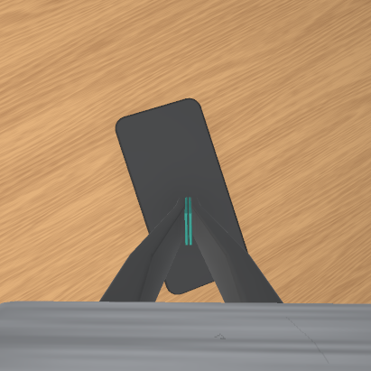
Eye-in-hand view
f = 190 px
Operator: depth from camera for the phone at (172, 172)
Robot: 0.150 metres from the camera.
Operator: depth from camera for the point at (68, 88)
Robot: 0.141 metres from the camera.
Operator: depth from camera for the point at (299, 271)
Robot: 0.181 metres from the camera.
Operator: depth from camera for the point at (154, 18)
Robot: 0.142 metres from the camera.
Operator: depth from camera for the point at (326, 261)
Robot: 0.183 metres from the camera.
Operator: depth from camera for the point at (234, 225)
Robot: 0.161 metres from the camera.
